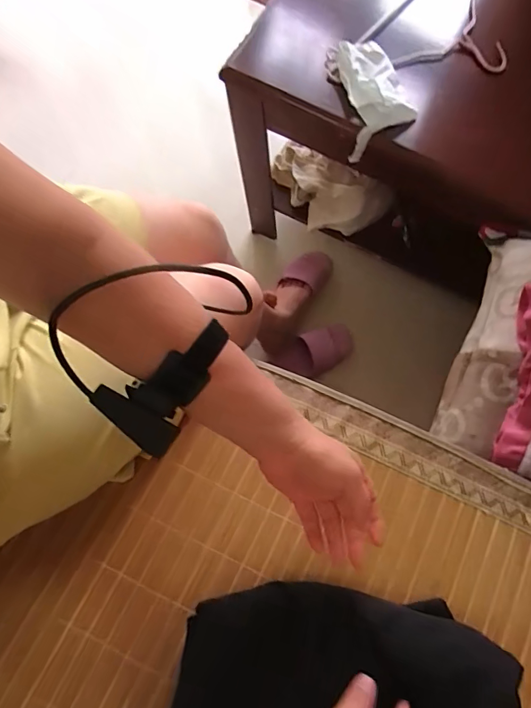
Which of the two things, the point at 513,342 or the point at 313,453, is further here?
the point at 513,342

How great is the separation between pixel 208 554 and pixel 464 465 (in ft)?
0.976

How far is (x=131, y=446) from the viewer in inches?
19.11

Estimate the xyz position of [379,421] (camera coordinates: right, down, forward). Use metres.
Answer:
(0.139, 0.082, 0.480)

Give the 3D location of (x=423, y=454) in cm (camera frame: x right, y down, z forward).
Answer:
(18.7, 11.9, 46.4)

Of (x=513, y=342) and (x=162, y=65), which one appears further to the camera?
(x=162, y=65)

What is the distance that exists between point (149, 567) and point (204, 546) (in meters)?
0.059

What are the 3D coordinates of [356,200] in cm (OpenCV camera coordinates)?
(20.9, -32.7, 91.6)

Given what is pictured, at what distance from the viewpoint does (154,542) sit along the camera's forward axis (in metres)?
0.455

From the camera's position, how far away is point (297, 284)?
39.70 inches

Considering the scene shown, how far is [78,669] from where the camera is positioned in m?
0.418

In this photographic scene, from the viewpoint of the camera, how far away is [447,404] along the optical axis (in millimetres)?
615

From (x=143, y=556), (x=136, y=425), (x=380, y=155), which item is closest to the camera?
(x=136, y=425)

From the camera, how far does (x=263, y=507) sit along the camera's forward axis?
46.0cm

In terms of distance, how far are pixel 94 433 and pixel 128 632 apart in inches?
7.94

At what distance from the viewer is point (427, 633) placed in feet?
1.182

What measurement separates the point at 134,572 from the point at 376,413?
1.019 ft

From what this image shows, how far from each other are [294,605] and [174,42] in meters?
1.669

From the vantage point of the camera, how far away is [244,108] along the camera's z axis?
741mm

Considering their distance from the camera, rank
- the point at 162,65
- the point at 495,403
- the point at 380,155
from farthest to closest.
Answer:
the point at 162,65 → the point at 380,155 → the point at 495,403

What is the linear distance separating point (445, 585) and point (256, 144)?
0.775 m

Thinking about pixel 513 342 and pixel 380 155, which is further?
pixel 380 155

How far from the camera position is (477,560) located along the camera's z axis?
1.377ft
